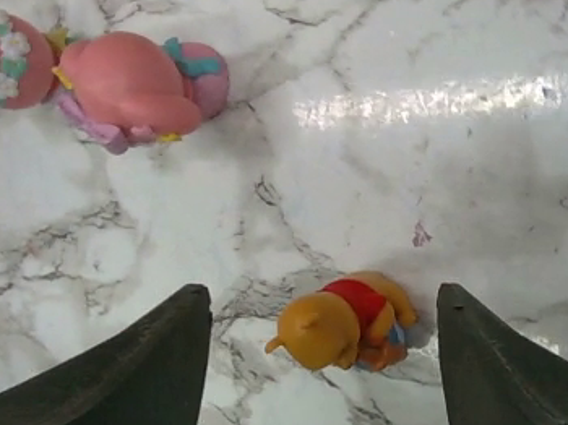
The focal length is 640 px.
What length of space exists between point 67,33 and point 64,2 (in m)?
0.019

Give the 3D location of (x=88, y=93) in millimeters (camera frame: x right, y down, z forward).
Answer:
(-69, -43, 236)

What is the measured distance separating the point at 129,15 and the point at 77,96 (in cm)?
7.6

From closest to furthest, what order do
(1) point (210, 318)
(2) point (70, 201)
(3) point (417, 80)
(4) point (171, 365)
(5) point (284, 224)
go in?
(4) point (171, 365) → (1) point (210, 318) → (3) point (417, 80) → (5) point (284, 224) → (2) point (70, 201)

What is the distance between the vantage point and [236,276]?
0.273m

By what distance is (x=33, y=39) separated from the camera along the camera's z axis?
28.0cm

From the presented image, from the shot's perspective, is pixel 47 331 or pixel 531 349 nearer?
pixel 531 349

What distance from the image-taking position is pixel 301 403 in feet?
0.845

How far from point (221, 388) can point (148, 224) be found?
3.21 inches

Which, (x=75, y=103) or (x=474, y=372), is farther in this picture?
(x=75, y=103)

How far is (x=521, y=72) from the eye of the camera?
20.1 cm

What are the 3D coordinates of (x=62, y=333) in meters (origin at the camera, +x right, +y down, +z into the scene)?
(-0.114, 0.063, 0.341)

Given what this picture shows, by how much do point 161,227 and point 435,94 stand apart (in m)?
0.141

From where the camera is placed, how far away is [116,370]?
0.097 meters

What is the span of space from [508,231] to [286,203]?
0.089 m

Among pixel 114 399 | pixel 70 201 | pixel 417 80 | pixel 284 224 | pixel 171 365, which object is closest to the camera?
pixel 114 399

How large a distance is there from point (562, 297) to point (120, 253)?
7.98 inches

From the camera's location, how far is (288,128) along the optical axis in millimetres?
254

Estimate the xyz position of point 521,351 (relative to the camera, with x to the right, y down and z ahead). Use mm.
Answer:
(38, 22, 97)

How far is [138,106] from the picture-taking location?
229 millimetres

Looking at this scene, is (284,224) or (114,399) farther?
(284,224)

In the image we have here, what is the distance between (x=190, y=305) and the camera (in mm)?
133

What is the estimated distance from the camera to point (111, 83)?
9.08 inches
